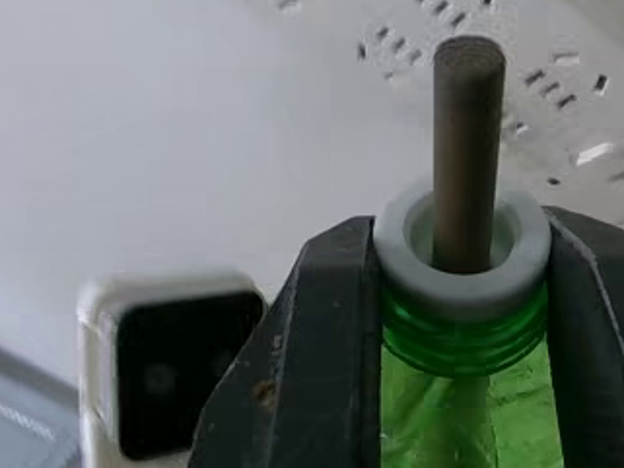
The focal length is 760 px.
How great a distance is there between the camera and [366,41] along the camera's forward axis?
236 mm

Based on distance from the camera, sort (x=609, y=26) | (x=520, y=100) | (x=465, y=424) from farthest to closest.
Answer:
(x=520, y=100) → (x=609, y=26) → (x=465, y=424)

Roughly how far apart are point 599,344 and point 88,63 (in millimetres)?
376

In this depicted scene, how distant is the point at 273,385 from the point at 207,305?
0.143 meters

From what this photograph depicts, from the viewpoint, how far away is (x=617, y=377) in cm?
6.7

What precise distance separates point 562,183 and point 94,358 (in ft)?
0.512

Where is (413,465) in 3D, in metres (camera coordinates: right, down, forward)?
(0.014, 0.031, 0.104)

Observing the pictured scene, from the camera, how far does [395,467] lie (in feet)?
0.341

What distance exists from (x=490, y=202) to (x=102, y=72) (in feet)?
1.171

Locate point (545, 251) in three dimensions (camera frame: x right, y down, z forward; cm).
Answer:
(2.7, 0.2, 8.7)

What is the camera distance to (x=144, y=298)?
0.203 meters

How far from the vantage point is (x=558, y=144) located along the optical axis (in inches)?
9.23

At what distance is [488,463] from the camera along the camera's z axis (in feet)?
0.335

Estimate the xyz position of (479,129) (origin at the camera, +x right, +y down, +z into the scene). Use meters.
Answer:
(0.017, -0.011, 0.076)

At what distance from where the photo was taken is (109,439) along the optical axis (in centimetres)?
20.6

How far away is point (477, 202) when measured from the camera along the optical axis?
0.084 m

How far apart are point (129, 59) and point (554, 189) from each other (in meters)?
0.225

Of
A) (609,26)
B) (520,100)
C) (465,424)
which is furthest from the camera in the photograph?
(520,100)

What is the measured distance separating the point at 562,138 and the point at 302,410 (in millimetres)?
189

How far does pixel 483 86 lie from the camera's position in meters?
0.072

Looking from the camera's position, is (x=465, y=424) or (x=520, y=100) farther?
(x=520, y=100)

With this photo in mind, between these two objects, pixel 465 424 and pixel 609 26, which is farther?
pixel 609 26
